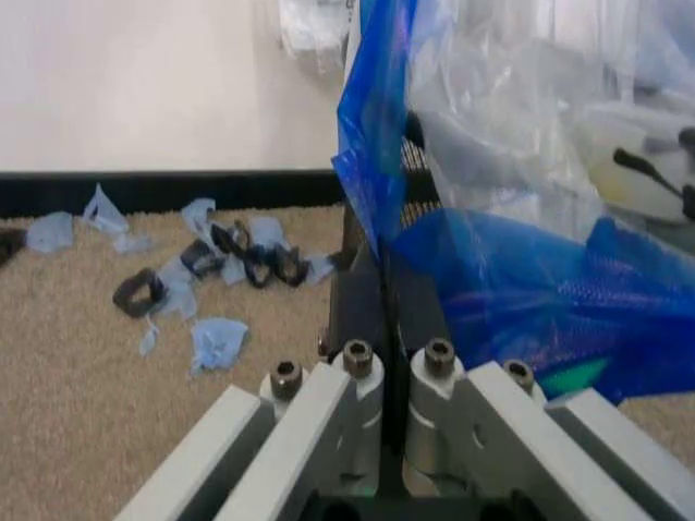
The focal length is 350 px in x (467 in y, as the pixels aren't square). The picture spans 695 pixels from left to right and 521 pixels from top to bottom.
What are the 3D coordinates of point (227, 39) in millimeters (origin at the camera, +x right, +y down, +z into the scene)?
(-151, -209, 446)

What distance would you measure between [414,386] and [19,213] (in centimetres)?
60.0

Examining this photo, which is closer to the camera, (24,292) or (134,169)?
(24,292)

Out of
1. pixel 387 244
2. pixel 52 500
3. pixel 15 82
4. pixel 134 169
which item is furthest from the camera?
pixel 134 169

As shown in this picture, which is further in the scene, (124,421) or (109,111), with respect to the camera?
(109,111)

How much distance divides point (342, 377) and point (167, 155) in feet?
1.657

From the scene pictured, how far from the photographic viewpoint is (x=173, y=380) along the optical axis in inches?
14.88

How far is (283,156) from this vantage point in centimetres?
54.8

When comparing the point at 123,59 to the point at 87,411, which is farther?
the point at 123,59

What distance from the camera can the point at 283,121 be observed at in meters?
0.521

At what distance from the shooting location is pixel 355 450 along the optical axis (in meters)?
0.085

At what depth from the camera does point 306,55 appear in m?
0.483

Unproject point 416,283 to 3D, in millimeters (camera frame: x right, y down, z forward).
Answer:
(22, 5, 111)

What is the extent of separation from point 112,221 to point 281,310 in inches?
10.16

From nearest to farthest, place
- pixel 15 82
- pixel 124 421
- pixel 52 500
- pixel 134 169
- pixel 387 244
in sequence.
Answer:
pixel 387 244 < pixel 52 500 < pixel 124 421 < pixel 15 82 < pixel 134 169

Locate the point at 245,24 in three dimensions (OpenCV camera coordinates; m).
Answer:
(-0.127, -0.222, 0.444)

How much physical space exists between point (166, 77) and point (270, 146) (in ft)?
0.496

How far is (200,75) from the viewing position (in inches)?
18.01

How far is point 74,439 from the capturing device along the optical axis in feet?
1.075

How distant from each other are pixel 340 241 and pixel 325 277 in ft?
0.204

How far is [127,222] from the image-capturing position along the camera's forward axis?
50.3 cm

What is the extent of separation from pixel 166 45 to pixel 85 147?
0.152 m

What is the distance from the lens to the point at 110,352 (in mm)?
387
